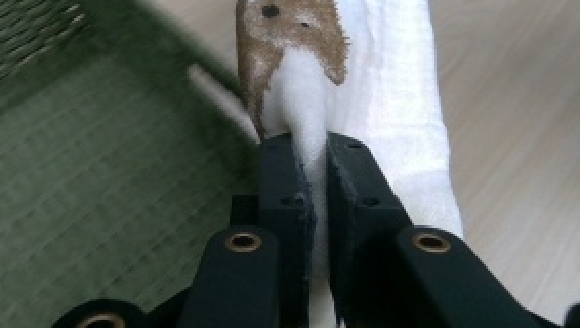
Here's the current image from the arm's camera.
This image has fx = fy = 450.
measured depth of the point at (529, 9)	420mm
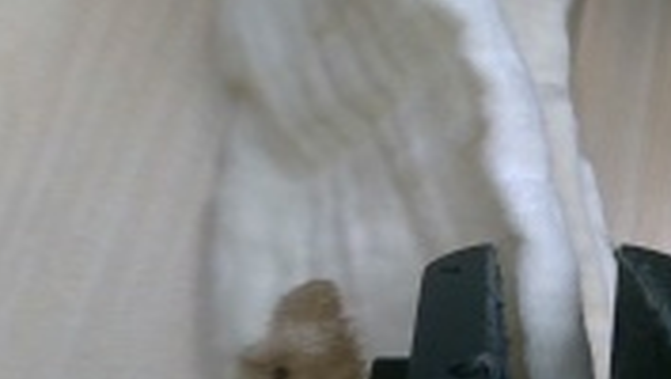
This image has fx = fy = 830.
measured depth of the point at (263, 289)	137mm
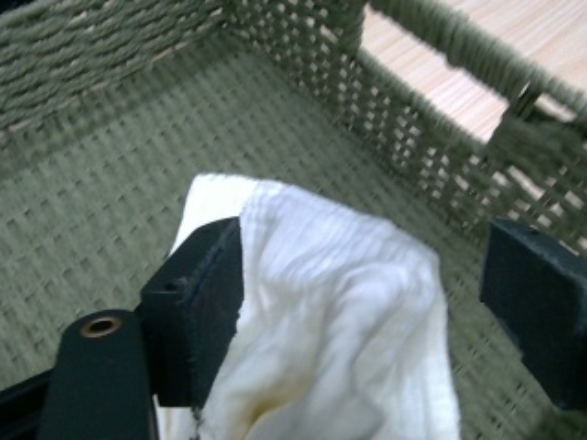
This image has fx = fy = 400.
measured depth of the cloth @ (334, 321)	183mm
